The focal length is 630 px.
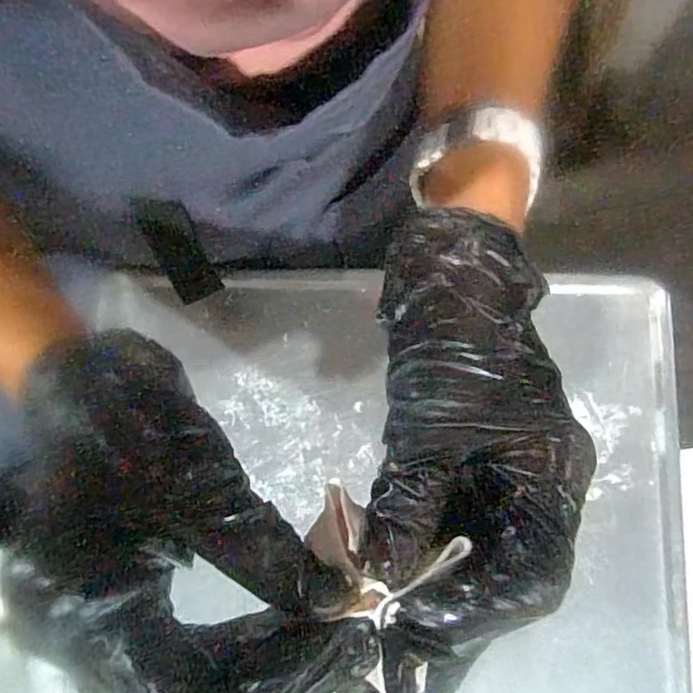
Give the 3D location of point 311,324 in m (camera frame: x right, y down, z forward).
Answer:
(-0.019, -0.010, 0.366)

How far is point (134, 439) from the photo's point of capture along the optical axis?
19.2 centimetres

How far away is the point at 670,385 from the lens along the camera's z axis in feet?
1.15

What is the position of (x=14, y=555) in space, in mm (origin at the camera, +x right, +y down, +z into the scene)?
(-83, 54, 159)

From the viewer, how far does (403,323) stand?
0.20 meters

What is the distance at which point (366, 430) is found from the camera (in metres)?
0.35

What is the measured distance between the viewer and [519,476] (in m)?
0.18

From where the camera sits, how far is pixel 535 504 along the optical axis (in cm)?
17.4

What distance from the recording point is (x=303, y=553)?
16.8 cm

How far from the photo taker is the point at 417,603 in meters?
0.16

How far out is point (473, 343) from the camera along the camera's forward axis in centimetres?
19.2
